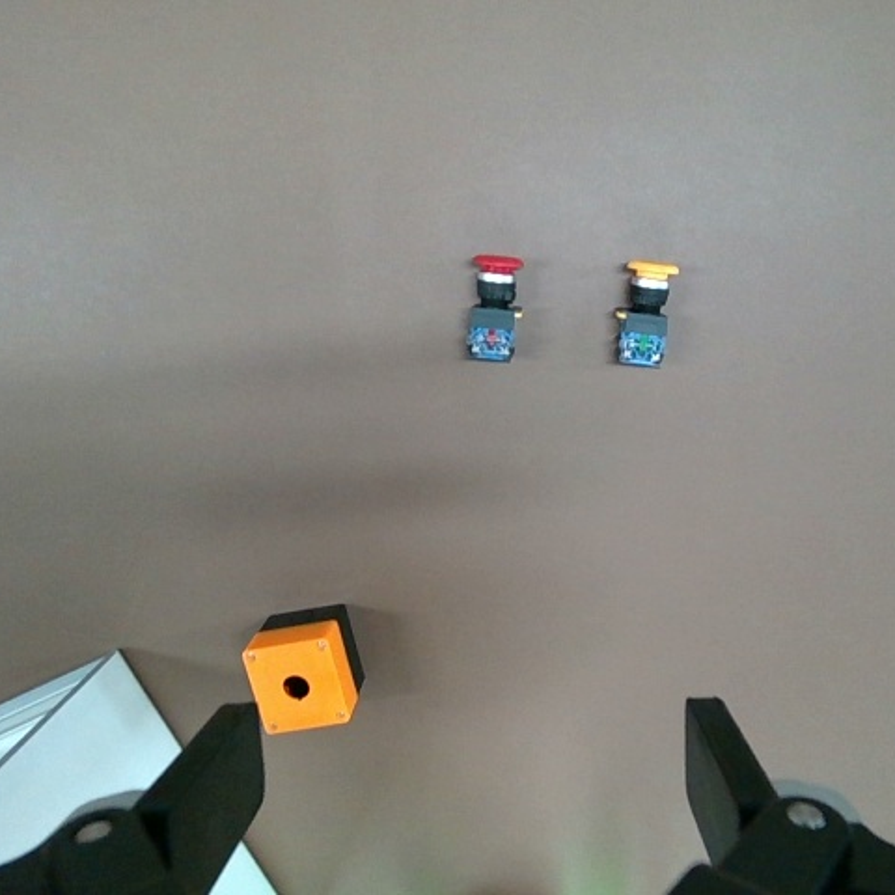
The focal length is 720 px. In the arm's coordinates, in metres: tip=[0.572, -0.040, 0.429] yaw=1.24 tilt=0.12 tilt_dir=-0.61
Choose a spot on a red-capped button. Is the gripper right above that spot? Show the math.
Red-capped button: at (489, 261)
Going straight down, the gripper lands at: (519, 400)
Offset right in the image ≈ -0.021 m
Offset up in the image ≈ 0.108 m
Image right, in the arm's axes = (cos(yaw), sin(yaw)) = (cos(1.24), sin(1.24)) = (0.325, 0.946)
Image up, in the arm's axes = (-sin(yaw), cos(yaw)) = (-0.946, 0.325)
Move = offset right × image right + offset up × image up = -0.021 × (0.325, 0.946) + 0.108 × (-0.946, 0.325) = (-0.109, 0.015) m
Goal = tip + move = (0.572, -0.040) + (-0.109, 0.015) = (0.463, -0.025) m
Distance to move = √((-0.109)² + 0.015²) = 0.110 m
Lined up (within 0.02 m)? 0.110 ≥ 0.02, so no
